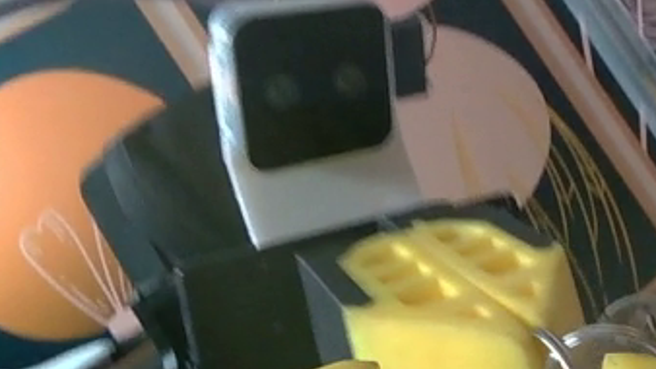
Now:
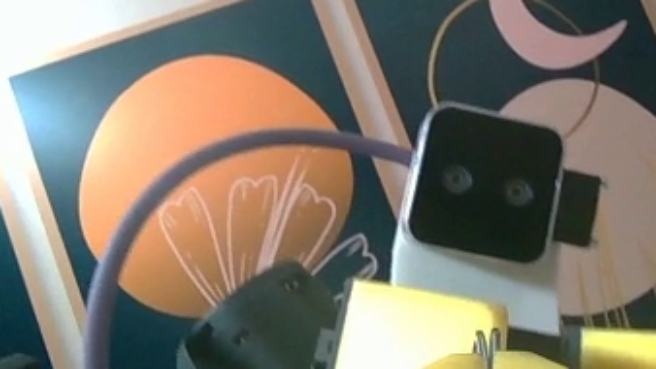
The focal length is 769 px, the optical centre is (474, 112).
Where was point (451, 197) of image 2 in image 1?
moved
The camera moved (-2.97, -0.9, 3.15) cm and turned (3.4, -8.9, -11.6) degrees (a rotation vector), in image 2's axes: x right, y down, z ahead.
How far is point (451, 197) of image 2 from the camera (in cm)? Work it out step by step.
In image 1: it moved, so can't triangulate
Estimated depth ~ 22.2 cm
